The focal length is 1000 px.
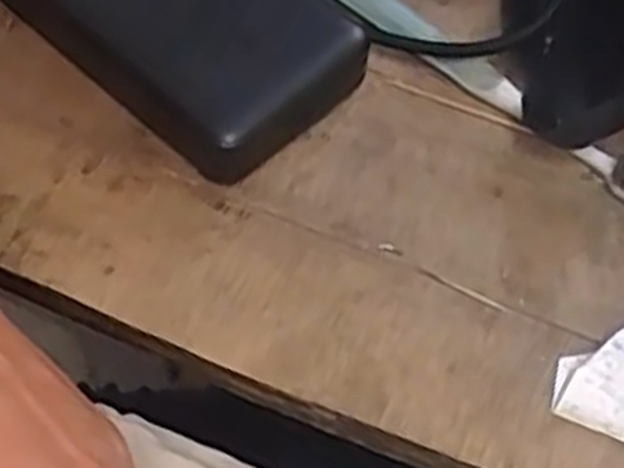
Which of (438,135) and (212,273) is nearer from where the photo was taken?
(212,273)

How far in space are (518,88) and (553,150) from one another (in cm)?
2.5

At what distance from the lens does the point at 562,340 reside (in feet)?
1.00

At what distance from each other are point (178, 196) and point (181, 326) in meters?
0.05

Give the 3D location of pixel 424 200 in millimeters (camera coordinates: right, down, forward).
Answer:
(37, -11, 330)

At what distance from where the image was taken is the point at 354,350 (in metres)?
0.30

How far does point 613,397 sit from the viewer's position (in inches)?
11.40

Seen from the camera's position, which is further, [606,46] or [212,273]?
[606,46]

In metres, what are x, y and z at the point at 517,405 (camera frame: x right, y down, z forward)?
(0.059, 0.049, 0.293)

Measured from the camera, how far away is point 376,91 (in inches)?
14.10

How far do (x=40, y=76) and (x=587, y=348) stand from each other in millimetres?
204

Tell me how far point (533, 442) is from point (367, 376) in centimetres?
5.0

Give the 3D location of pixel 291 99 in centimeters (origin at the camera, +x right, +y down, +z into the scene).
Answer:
(-0.7, -4.3, 32.1)

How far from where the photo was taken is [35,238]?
0.31 meters

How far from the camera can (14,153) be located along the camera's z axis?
1.077ft

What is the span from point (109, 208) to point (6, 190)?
34 mm

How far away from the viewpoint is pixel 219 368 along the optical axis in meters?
0.30

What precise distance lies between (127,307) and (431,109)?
130mm

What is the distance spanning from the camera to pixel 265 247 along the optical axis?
1.037ft

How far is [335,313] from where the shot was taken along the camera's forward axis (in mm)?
305
